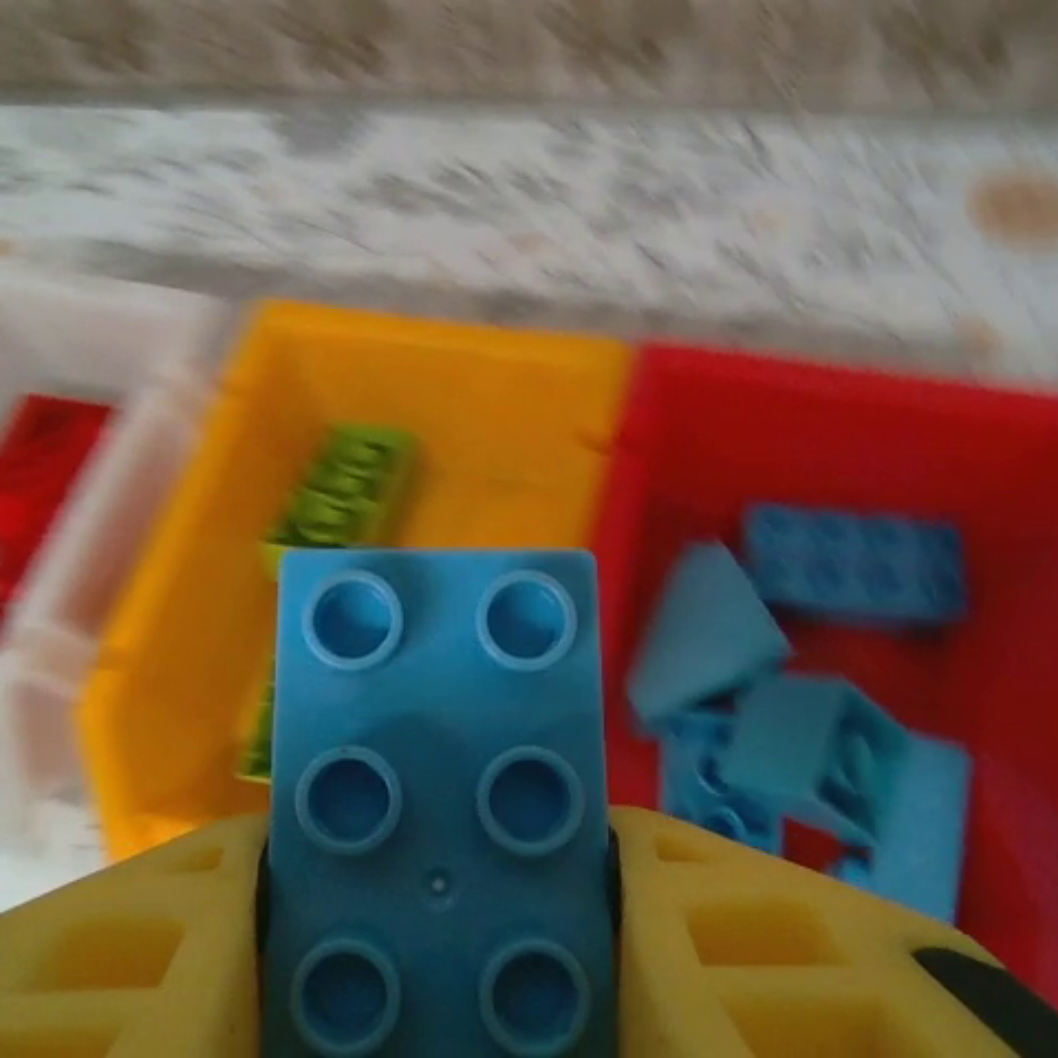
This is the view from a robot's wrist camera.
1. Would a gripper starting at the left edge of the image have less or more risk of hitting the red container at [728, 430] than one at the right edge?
Less.
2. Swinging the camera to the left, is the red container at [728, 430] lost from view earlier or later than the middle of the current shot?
Earlier.
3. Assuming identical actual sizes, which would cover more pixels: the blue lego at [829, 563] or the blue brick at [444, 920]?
The blue brick.
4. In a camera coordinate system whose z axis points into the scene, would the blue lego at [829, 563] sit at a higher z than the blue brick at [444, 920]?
Yes.
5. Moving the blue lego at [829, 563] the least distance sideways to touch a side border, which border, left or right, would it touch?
Right.
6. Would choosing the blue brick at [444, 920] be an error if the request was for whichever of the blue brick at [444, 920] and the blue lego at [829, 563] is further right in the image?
Yes.
